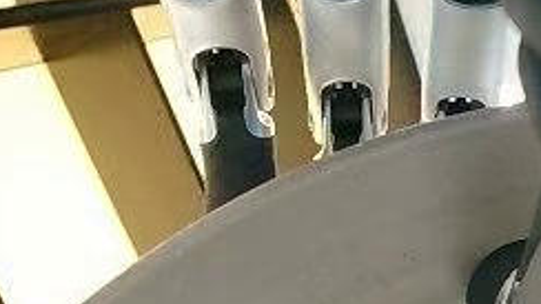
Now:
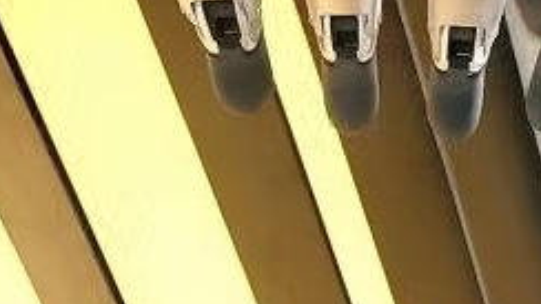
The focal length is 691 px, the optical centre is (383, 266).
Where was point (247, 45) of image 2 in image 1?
moved
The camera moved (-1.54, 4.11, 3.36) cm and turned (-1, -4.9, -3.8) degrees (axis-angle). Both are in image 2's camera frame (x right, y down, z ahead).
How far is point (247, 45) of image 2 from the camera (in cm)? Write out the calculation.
Same point in image 1: it moved, so can't triangulate
Estimated depth ≈ 14.2 cm
